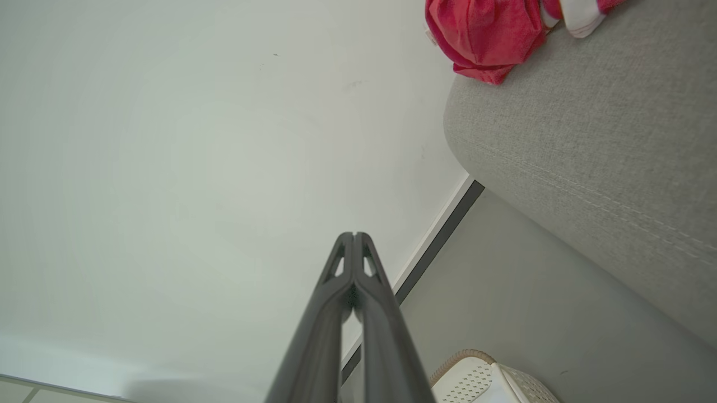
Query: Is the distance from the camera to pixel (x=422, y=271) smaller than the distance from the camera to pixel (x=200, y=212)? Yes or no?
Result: No.
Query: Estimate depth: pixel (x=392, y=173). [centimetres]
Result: 68.7 cm.
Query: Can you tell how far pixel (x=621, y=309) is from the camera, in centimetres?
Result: 39.0 cm.
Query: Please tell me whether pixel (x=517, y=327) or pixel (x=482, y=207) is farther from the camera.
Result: Pixel (x=482, y=207).
